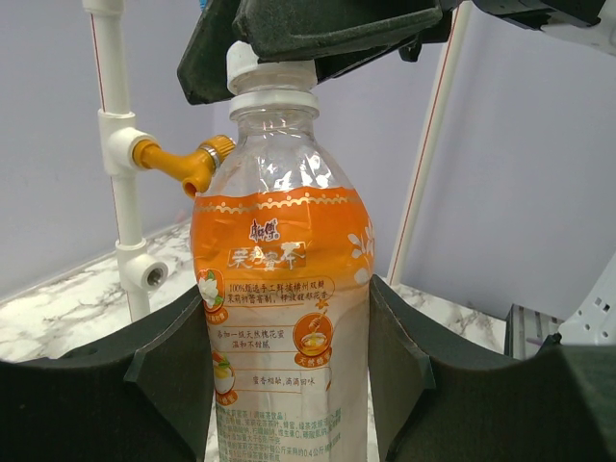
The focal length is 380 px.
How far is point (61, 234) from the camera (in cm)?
65.1
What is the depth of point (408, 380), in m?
0.08
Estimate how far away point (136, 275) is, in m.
0.43
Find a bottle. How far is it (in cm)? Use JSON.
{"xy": [283, 240], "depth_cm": 10.3}
